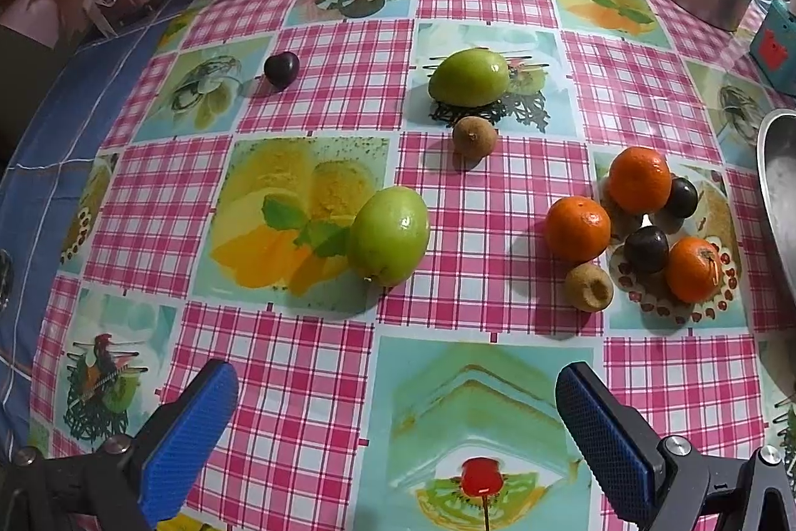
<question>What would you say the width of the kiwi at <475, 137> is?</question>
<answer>1.0 inches</answer>
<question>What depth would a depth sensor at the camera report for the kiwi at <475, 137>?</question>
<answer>8.1 inches</answer>
